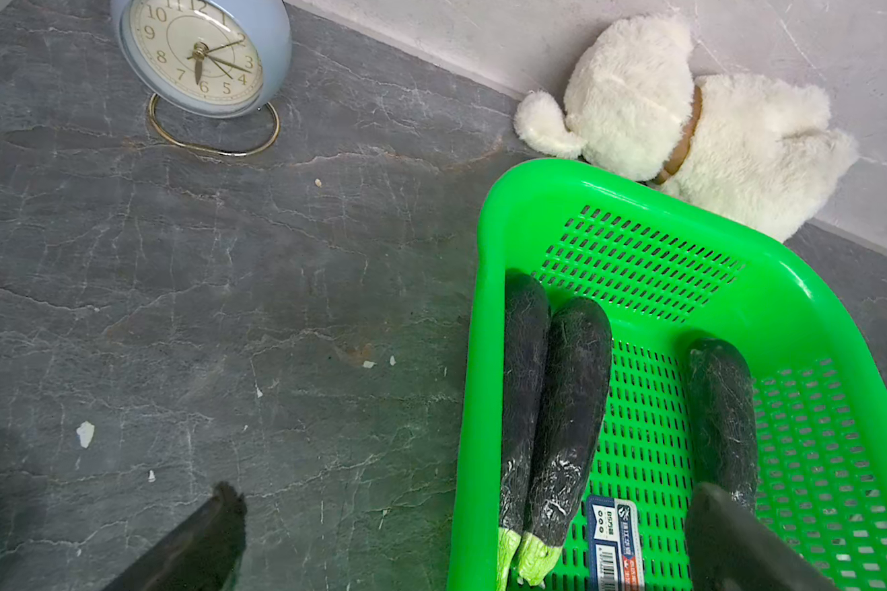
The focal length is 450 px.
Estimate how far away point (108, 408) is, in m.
0.209
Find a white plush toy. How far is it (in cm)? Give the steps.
Pixel: (734, 142)
Opposite edges: (573, 71), (844, 172)
Apparent span = √((844 - 573)² + (172 - 71)²) = 289 px
Physical span ≈ 23.0 cm
Distance from the camera = focal length · physical span / apparent span = 450 · 23.0 / 289 = 35.8 cm
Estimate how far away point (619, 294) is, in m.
0.327
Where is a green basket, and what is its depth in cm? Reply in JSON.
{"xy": [685, 274], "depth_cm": 31.5}
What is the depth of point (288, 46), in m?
0.269
